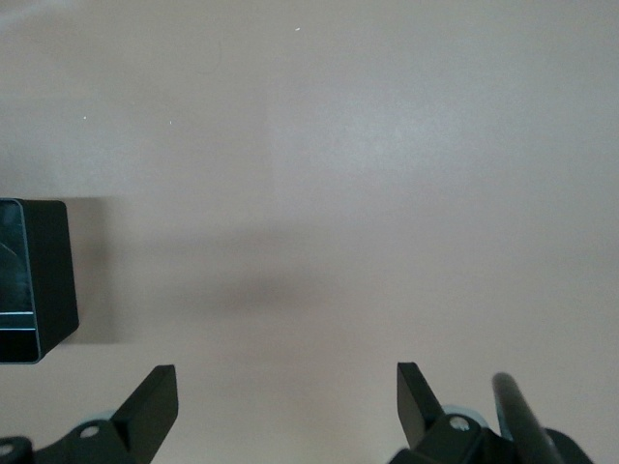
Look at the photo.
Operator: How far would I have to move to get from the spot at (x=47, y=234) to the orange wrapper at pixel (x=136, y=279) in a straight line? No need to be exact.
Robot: no orange wrapper in this image
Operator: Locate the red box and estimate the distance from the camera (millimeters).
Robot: not in view
